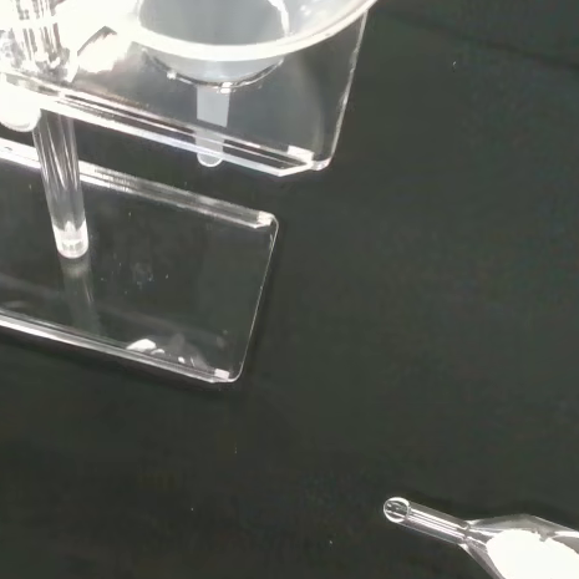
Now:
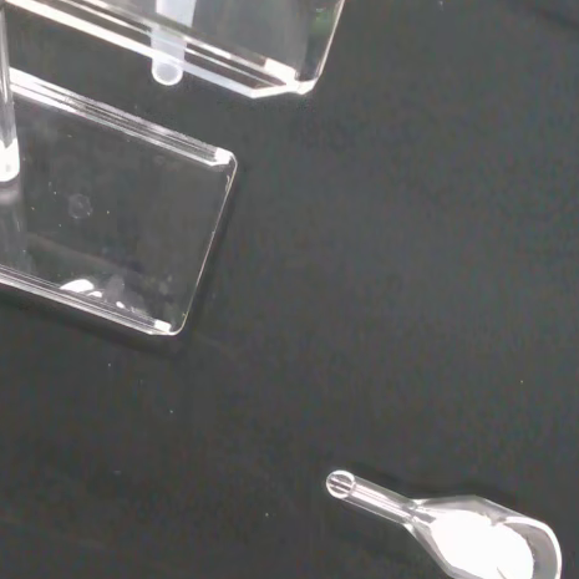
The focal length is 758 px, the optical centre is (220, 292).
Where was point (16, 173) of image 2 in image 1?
[86, 250]
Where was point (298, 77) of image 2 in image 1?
[315, 158]
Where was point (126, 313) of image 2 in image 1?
[188, 365]
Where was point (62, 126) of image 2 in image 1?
[123, 205]
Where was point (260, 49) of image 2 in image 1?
[283, 138]
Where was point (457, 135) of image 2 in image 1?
[479, 180]
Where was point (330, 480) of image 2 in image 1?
[387, 506]
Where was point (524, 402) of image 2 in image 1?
[566, 423]
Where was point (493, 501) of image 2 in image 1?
[543, 517]
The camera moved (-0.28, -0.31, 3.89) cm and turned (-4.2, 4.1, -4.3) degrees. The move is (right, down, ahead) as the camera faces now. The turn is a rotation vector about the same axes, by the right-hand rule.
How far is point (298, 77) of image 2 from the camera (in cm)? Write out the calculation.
In image 1: (315, 158)
Lens distortion: small
With the camera's turn undone = (315, 158) rotated by (4.2, -4.1, 4.3) degrees = (273, 107)
Parallax in y = 107 − 77 = 30 px
Pixels from centre = 107 − 292 = -185 px
Depth = (focal length × move down − pixels from centre × move ahead) ÷ parallax = (758 × (-0.31) − (-185) × 3.89) ÷ 30 = (-234.98 − (-719.65)) ÷ 30 = 484.67 ÷ 30 = 16.2 cm
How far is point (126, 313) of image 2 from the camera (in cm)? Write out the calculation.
In image 1: (188, 365)
Lens distortion: small
With the camera's turn undone = (188, 365) rotated by (4.2, -4.1, 4.3) degrees = (130, 305)
Parallax in y = 305 − 313 = -8 px, too small to triangulate
Depth ≈ 33.8 cm
